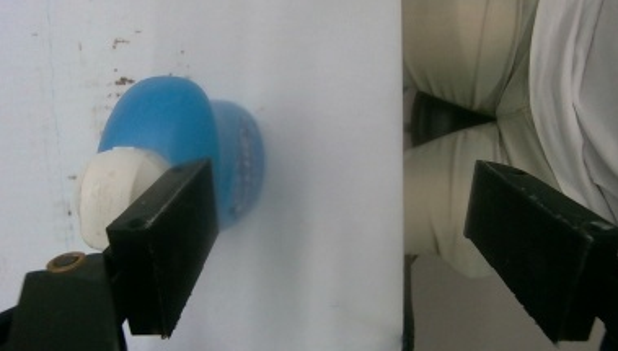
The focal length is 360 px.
### Need the camera-distance difference: the spot at pixel (496, 137) minus the spot at pixel (43, 201).
(A) 21.3 centimetres (B) 8.7 centimetres (C) 5.5 centimetres (D) 13.6 centimetres
(D)

### Please estimate how far the spot at pixel (111, 124) lies from the spot at pixel (66, 41).
(A) 22.3 centimetres (B) 36.7 centimetres (C) 13.5 centimetres
(A)

### Depth reading at the spot at pixel (46, 17)?
(A) 29.4 centimetres (B) 52.2 centimetres
(A)

